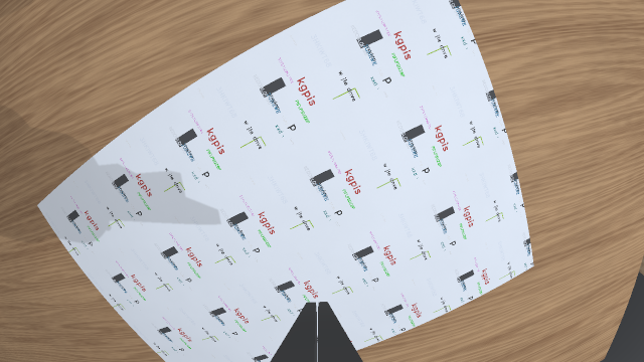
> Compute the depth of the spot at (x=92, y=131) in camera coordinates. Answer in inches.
Approx. 6.4 in.
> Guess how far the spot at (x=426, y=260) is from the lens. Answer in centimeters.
Approx. 19.9 cm.
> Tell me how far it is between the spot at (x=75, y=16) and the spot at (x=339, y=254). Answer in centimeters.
Approx. 21.3 cm.
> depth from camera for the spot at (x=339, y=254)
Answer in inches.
Approx. 7.7 in.
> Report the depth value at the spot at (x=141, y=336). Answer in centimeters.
Approx. 22.0 cm.
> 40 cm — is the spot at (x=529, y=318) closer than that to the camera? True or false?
True.
